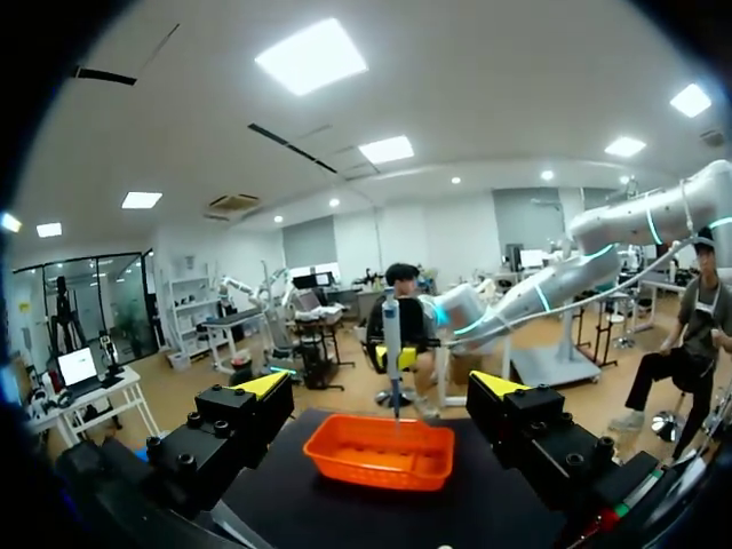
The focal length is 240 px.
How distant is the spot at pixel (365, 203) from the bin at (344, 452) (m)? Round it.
It comes to 4.9 meters.
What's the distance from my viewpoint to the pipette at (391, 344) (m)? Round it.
0.4 meters or so.
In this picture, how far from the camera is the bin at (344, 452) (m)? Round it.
That's 0.5 meters.
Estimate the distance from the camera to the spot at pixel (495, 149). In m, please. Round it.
It's about 2.7 meters away.
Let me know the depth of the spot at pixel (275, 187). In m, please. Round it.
It's roughly 3.3 meters from the lens.
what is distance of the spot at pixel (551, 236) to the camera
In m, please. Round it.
I'd estimate 4.3 meters.
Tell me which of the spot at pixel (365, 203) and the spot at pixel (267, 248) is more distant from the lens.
The farther one is the spot at pixel (267, 248).
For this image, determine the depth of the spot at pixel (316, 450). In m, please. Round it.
The camera is 0.4 meters from the spot at pixel (316, 450).
